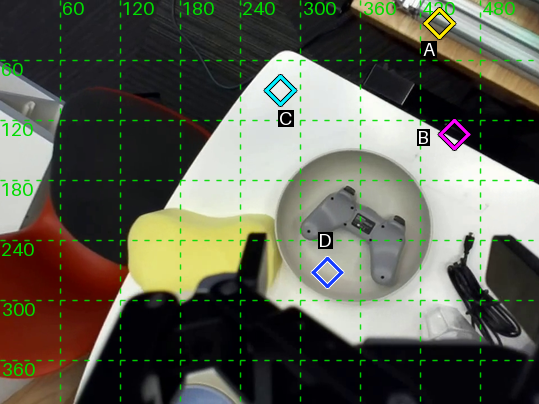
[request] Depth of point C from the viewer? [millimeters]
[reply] It's about 632 mm away.
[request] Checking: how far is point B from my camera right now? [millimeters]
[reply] Roughly 1235 mm from the viewpoint.
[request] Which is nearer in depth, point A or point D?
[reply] Point A, it seems.
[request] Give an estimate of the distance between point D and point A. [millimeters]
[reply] Close to 380 mm.
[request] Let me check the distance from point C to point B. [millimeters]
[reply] Straight line: 822 mm.
